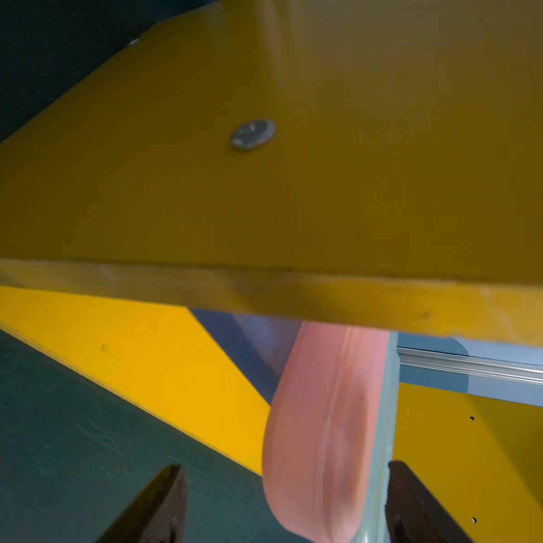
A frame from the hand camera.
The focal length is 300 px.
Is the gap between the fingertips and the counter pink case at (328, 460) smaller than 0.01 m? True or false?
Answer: False.
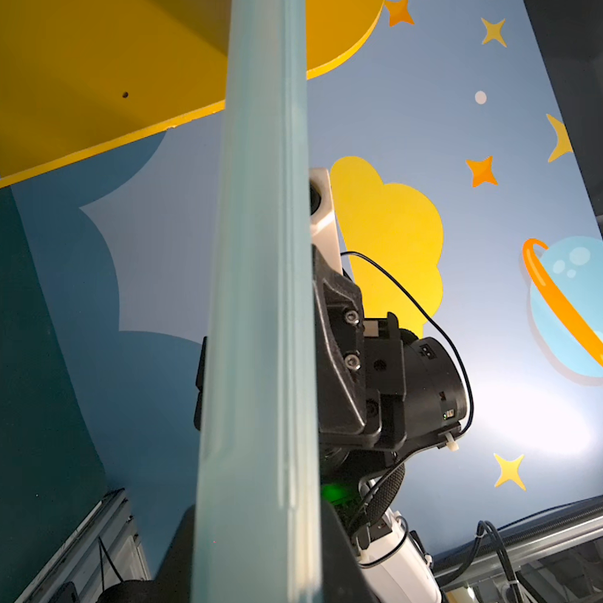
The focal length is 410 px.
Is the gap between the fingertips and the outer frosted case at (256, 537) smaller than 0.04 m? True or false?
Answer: True.
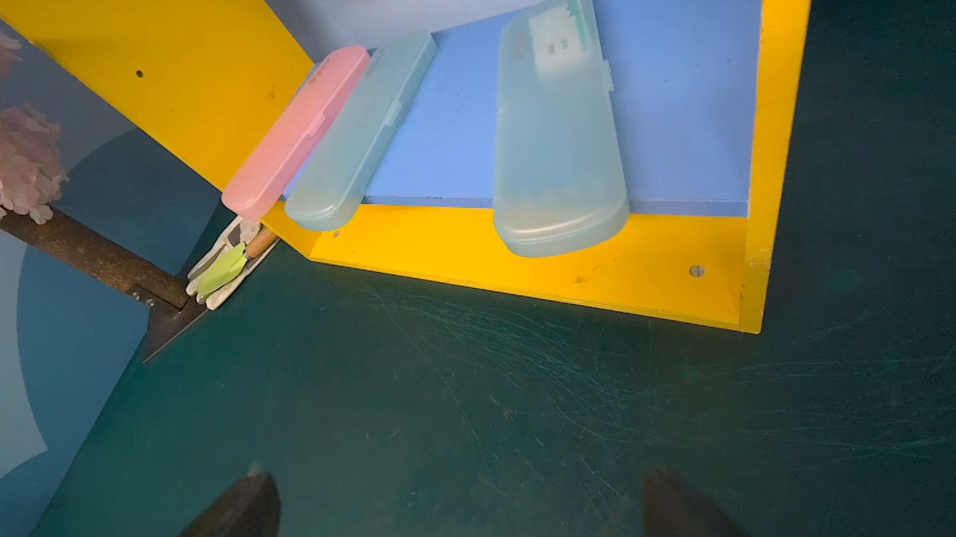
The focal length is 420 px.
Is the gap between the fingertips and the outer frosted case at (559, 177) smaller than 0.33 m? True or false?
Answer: True.
